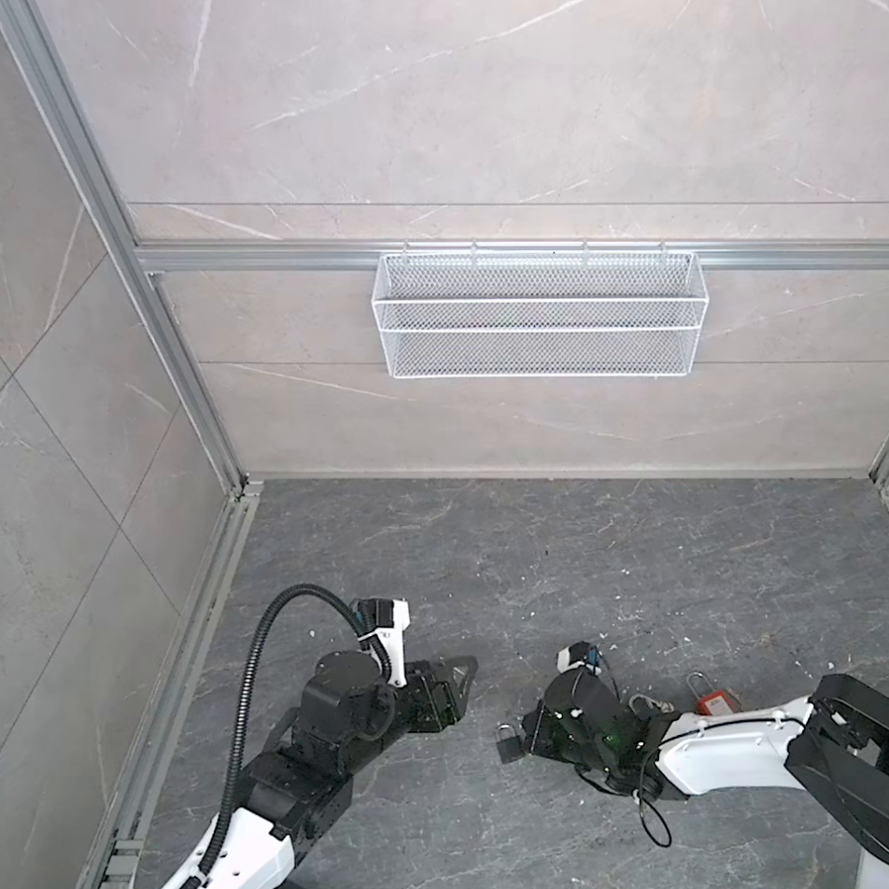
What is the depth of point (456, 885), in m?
0.803
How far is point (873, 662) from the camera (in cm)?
99.9
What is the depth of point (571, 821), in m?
0.852
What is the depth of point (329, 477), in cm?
123.5
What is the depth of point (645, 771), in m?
0.676
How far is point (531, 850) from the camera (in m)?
0.832
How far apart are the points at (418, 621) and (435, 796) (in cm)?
26.7
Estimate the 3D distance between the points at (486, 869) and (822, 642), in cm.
58.4
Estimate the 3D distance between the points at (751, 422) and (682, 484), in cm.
15.8
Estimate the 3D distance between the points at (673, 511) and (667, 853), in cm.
56.7
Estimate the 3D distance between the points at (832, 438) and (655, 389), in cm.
35.4
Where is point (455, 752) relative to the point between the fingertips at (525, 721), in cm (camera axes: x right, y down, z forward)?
-9.3, 3.9, -0.9
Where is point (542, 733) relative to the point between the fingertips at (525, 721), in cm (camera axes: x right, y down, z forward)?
2.1, -1.4, -10.3
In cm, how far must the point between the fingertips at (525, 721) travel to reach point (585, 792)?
11.9
